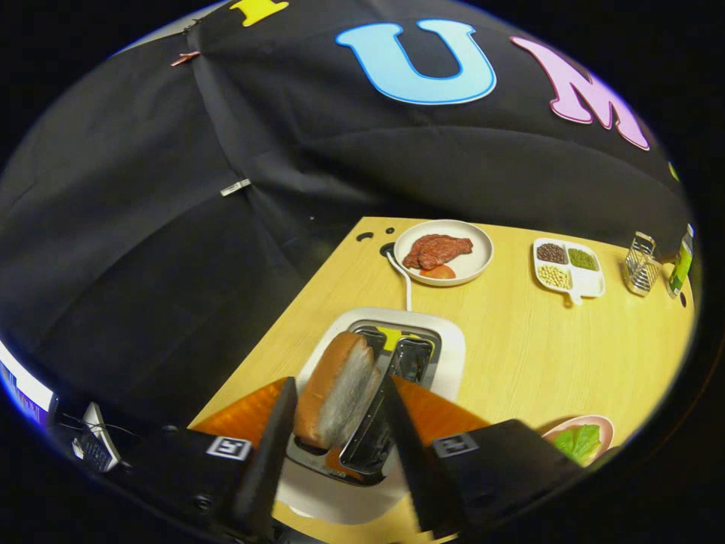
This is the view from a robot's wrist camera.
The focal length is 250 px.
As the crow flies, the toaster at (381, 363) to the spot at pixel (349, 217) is 25.8 inches.
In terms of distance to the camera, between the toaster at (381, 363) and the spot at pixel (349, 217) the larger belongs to the spot at pixel (349, 217).
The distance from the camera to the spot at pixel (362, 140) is 21.2 inches.
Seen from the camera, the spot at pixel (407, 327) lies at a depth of 7.3 inches.
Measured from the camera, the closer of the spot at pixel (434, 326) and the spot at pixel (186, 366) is the spot at pixel (434, 326).
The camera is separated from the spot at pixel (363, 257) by 21.6 inches.
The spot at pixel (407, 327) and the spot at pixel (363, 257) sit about 14.7 inches from each other.
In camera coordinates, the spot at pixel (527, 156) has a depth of 15.2 inches.
